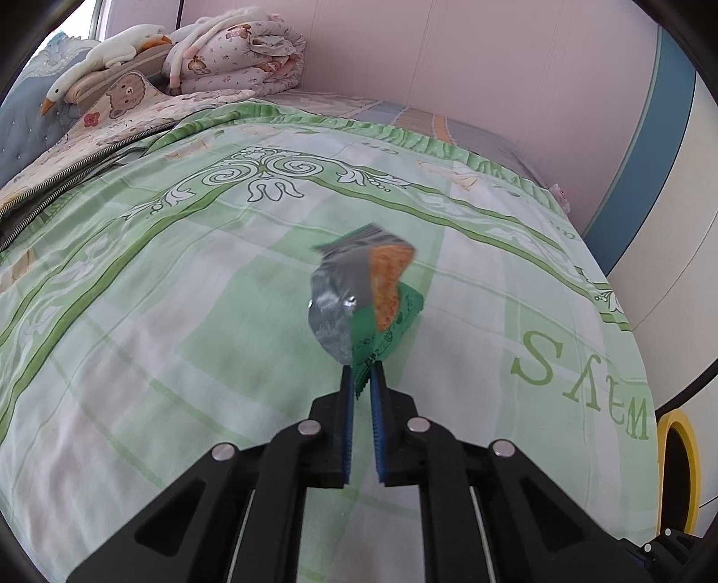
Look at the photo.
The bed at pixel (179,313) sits 5.7 inches from the camera.
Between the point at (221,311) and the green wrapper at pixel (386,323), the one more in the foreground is the green wrapper at pixel (386,323).
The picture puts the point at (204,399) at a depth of 4.6 inches.
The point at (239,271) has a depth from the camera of 6.9 inches.
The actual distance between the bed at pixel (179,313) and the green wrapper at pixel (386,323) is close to 5.0 inches.
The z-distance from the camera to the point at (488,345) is 6.6 inches.
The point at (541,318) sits 7.7 inches from the camera.
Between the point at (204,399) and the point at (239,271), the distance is 3.6 inches.
